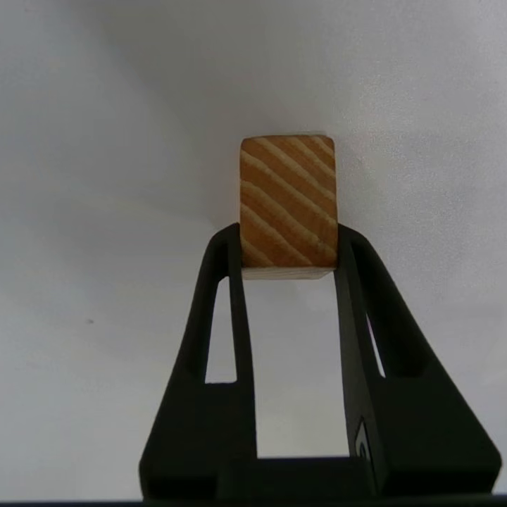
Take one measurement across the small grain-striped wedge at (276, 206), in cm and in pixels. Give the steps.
Physical span ≈ 2.3 cm
Edge pixels: (239, 207), (336, 206)
Span in the image = √((336 − 239)² + (207 − 206)²) = 97 px
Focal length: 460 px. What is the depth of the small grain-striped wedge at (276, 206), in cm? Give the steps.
Distance = focal length × physical span ÷ span in the image = 460 × 2.3 ÷ 97 = 10.9 cm
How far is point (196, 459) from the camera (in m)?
0.067
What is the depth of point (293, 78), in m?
0.111
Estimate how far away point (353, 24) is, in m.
0.105
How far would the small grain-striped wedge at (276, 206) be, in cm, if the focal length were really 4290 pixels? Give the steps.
Distance = focal length × physical span ÷ span in the image = 4290 × 2.3 ÷ 97 = 101.7 cm
